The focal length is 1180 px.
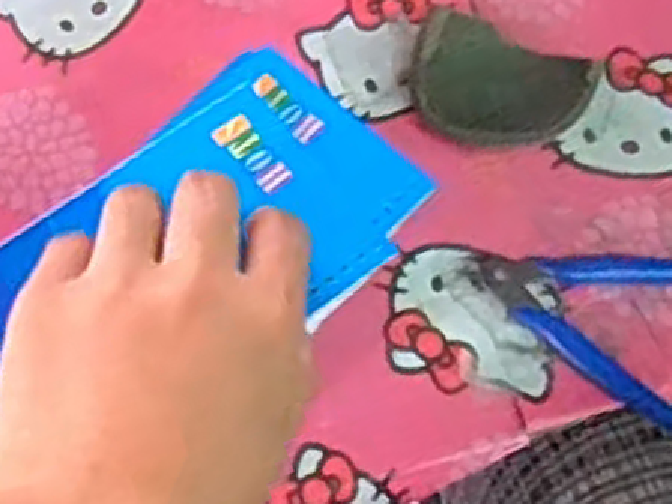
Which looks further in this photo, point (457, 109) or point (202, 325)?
point (457, 109)

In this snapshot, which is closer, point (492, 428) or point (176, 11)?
point (492, 428)

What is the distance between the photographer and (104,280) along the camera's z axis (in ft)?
1.00

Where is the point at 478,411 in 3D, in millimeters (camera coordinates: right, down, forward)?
(65, 73, 544)

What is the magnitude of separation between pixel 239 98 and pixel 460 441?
213 mm

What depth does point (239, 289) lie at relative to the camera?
1.007 ft

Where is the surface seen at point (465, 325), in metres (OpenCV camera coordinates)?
(0.061, 0.035, 0.562)

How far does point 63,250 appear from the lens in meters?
0.33

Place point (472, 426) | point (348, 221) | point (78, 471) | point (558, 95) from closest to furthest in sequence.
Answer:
1. point (78, 471)
2. point (348, 221)
3. point (472, 426)
4. point (558, 95)

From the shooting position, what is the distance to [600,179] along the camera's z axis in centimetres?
59.7

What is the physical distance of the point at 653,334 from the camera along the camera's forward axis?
0.56 m

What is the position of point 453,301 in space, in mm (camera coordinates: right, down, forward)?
(56, 24, 565)

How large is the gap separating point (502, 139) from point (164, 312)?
33.1cm

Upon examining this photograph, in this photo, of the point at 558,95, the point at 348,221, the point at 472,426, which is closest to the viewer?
the point at 348,221

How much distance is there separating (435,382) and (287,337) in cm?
24.8

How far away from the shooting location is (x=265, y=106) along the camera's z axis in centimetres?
40.7

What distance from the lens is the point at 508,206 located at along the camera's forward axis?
1.915ft

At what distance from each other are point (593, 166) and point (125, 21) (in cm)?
25.1

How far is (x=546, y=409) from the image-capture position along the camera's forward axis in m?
0.55

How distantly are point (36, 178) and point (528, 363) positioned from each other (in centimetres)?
25.2

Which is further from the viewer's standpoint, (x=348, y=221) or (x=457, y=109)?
(x=457, y=109)

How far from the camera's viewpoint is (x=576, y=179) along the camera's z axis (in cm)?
59.6
